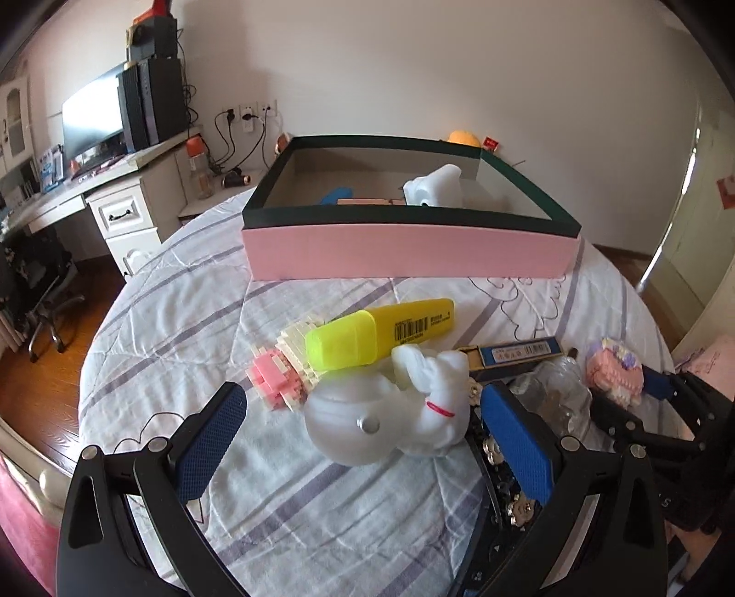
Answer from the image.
How far back from the lens is the point at (342, 359)? Answer in a sentence.
=> The depth is 11.6 centimeters.
distance from camera to the point at (428, 177)? Tell me briefly.
=> Around 23.9 centimeters.
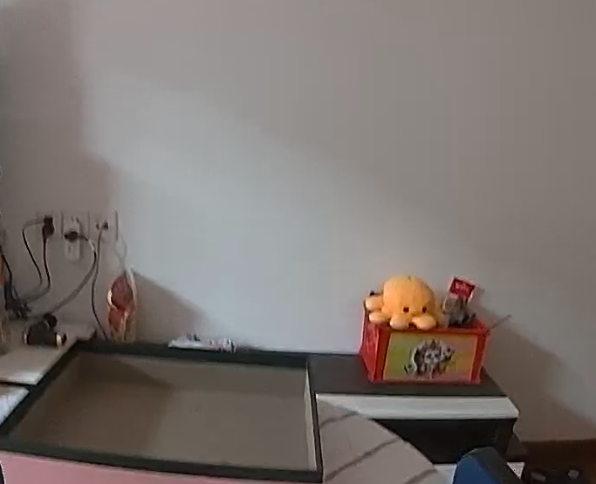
How far back from the lens is the point at (503, 223)? Answer in a sentence.
=> The depth is 155.8 centimeters.
distance from camera to the point at (23, 244)? Tell me briefly.
=> Around 145.9 centimeters.
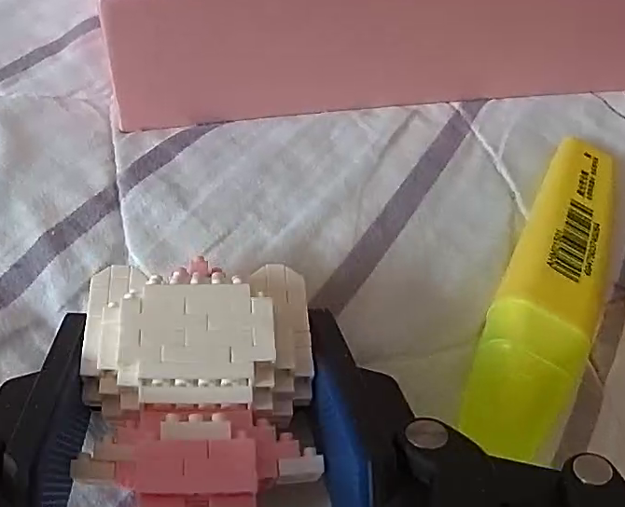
How far back from the lens is the point at (85, 20)? Answer in a sentence.
=> The depth is 18.3 centimeters.
distance from camera to the point at (267, 495)? Tell me briefly.
=> Around 10.2 centimeters.
